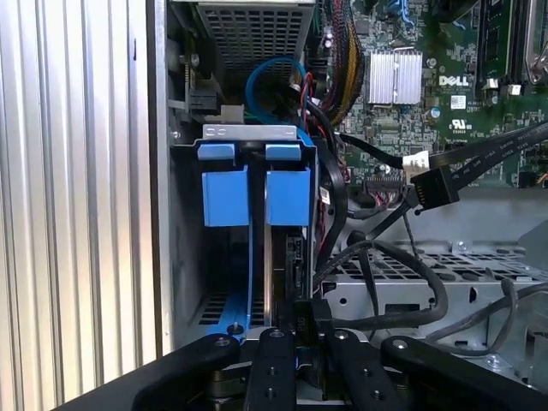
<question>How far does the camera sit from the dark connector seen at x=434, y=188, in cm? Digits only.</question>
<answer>12.4</answer>
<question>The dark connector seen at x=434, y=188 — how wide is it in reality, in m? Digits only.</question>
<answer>0.013</answer>
